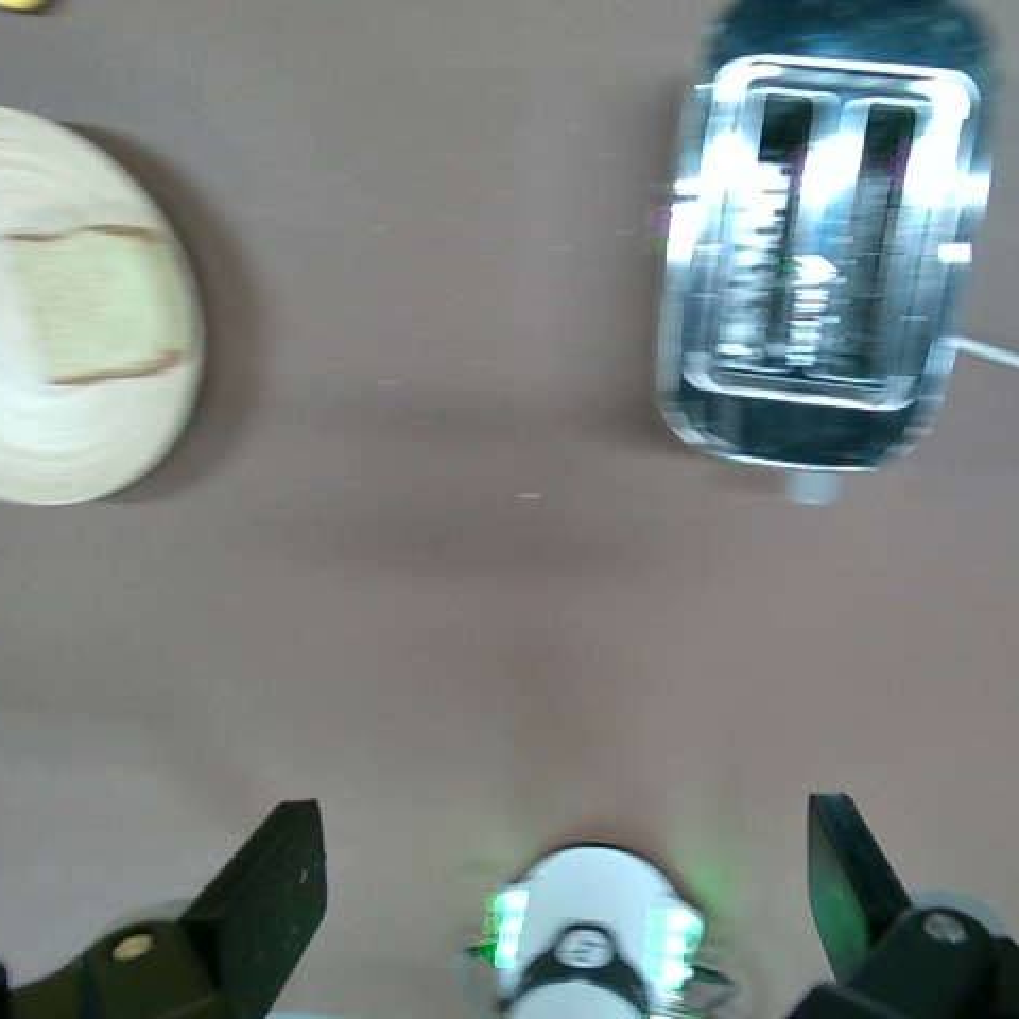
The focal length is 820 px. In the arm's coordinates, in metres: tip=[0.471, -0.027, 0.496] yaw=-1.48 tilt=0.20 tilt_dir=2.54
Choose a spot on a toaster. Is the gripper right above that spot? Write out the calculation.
Toaster: at (826, 253)
Spot straight below the gripper: (679, 421)
Error right in the picture ≈ 0.088 m
Error up in the picture ≈ 0.118 m
Picture right, in the arm's axes = (cos(yaw), sin(yaw)) = (cos(-1.48), sin(-1.48)) = (0.091, -0.996)
Picture up, in the arm's axes = (-sin(yaw), cos(yaw)) = (0.996, 0.091)
Move = error right × picture right + error up × picture up = 0.088 × (0.091, -0.996) + 0.118 × (0.996, 0.091) = (0.126, -0.077) m
Target = tip + move = (0.471, -0.027) + (0.126, -0.077) = (0.597, -0.104) m
Length of the move = √(0.126² + (-0.077)²) = 0.148 m
Lined up (within 0.02 m)? 0.148 ≥ 0.02, so no
